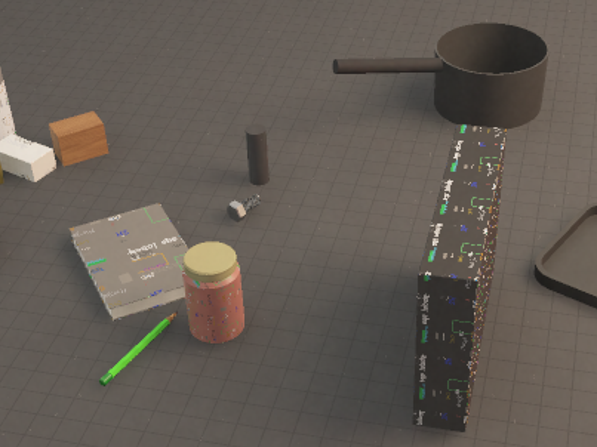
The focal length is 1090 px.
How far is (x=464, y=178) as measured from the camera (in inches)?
46.18

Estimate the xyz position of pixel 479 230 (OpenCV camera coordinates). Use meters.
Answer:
(0.181, 0.007, 1.097)

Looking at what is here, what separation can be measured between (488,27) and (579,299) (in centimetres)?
57.2

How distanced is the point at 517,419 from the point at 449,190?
0.259 metres

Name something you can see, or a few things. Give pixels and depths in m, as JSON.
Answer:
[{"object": "book", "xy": [132, 259], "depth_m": 1.392}, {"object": "box", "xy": [457, 279], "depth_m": 1.037}]

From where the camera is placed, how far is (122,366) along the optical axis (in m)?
1.252

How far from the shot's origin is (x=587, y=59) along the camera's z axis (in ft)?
5.945

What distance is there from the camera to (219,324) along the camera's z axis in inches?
49.73

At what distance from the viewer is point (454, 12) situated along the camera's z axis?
1973 millimetres

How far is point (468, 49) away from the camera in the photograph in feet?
5.725

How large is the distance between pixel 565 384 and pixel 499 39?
70.3cm

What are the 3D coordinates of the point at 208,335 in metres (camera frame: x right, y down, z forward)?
(-0.106, 0.131, 1.273)

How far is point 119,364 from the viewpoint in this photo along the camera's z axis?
125.1 cm

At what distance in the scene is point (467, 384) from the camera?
1114mm
